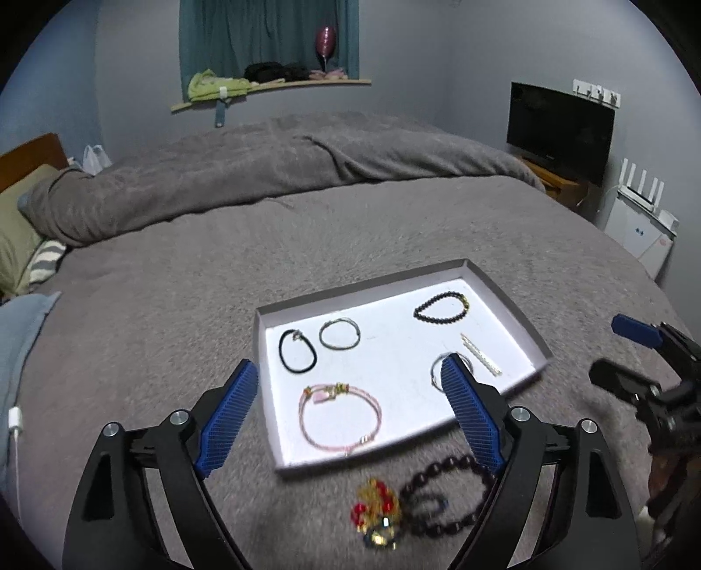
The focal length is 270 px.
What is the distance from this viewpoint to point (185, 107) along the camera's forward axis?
1416 millimetres

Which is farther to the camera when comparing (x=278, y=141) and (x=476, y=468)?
(x=278, y=141)

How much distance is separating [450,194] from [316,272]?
1.431 ft

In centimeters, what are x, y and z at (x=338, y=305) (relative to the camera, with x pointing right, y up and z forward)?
(-1.6, -2.0, 33.8)

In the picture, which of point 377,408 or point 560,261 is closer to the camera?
point 377,408

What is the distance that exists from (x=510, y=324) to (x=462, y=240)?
215 millimetres

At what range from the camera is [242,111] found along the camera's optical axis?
164.4cm

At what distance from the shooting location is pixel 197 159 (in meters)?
0.698

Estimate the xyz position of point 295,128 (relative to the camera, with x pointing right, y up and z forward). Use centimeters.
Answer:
(-22.8, 66.1, 95.1)

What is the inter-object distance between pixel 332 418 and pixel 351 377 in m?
0.050

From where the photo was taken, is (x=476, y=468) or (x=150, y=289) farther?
(x=150, y=289)

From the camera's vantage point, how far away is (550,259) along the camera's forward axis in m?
0.409

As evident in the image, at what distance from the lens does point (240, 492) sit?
0.575ft

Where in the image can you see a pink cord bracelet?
(339, 416)

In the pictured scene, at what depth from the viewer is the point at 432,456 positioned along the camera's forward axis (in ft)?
0.653

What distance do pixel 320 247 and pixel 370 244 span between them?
0.281 ft

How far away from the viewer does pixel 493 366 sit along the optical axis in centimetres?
26.2

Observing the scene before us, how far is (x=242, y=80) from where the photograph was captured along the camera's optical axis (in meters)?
1.500
